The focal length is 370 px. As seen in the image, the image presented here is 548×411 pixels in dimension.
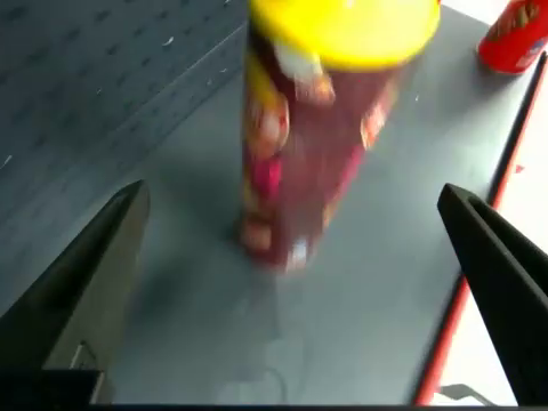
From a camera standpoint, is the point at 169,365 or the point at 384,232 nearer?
the point at 169,365

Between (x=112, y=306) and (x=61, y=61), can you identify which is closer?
(x=112, y=306)

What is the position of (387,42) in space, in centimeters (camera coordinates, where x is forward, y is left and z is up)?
(12.7, -3.8, 5.5)

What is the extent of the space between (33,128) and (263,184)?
0.15 meters

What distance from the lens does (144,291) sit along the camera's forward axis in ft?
0.91

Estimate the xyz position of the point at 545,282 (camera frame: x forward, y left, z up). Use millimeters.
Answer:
(90, -65, -19)

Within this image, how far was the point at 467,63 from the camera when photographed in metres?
0.47

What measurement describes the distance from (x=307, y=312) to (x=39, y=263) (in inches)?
8.23

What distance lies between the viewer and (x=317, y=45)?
12.7 cm

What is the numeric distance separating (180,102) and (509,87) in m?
0.38

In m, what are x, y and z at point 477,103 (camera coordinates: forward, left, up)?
(0.428, -0.232, 0.116)

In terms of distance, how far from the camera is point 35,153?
0.24 metres

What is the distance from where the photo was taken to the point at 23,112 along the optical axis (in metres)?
0.22

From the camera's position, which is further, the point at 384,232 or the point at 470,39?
the point at 470,39

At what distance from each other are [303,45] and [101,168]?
0.23m

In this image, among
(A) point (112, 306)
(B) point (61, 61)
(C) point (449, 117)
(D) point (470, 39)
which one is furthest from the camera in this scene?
(D) point (470, 39)

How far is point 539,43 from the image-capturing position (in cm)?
42.5

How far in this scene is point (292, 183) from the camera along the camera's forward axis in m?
0.19

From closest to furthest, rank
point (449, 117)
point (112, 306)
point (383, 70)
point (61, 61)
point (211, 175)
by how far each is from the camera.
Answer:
point (112, 306), point (383, 70), point (61, 61), point (211, 175), point (449, 117)

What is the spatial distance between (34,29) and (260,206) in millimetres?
156

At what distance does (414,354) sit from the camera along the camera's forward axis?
0.885ft

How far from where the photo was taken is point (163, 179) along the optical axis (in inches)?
13.02

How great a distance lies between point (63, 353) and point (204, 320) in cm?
20.8
